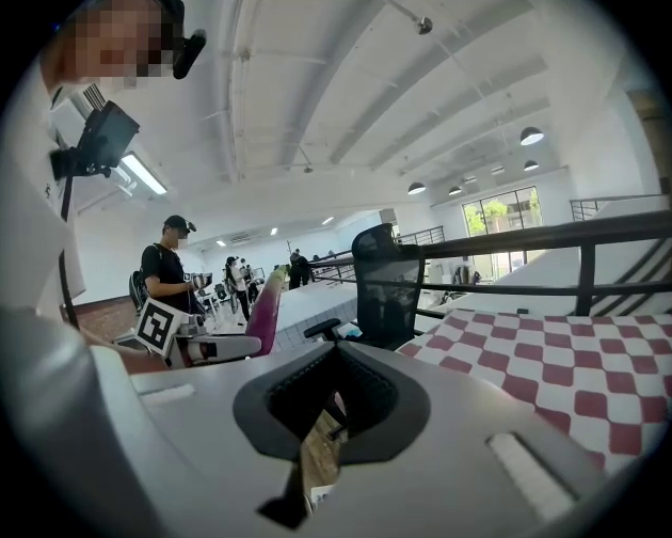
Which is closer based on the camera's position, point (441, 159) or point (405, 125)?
point (405, 125)

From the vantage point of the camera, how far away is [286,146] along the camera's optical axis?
296.3cm

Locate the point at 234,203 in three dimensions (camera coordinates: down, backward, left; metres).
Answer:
(-1.622, -3.473, 2.541)

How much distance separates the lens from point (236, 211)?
352.2 cm

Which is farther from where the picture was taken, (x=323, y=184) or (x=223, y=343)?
(x=323, y=184)

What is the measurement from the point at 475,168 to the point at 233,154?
263.35 inches

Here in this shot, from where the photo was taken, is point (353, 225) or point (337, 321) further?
point (353, 225)

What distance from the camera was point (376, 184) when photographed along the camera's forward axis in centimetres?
478.3

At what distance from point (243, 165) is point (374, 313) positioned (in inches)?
152.42

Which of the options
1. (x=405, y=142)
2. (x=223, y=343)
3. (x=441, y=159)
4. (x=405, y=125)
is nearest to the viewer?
(x=223, y=343)

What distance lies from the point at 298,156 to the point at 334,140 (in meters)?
0.96

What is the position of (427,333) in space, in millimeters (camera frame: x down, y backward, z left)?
(242, -532, -339)

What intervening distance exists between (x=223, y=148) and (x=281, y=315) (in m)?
3.06

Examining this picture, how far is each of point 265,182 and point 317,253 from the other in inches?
105.94

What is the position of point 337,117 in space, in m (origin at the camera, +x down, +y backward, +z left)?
(-3.039, -2.527, -0.020)

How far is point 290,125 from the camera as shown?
7.900ft

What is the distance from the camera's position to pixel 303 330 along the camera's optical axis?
975 mm

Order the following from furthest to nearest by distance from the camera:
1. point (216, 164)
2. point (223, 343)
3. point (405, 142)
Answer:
1. point (405, 142)
2. point (216, 164)
3. point (223, 343)

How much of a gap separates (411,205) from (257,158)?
16.508 feet

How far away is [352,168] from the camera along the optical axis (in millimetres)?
4371

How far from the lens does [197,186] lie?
282.4 cm

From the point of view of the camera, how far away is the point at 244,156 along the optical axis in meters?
2.61

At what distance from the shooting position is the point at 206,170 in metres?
2.53
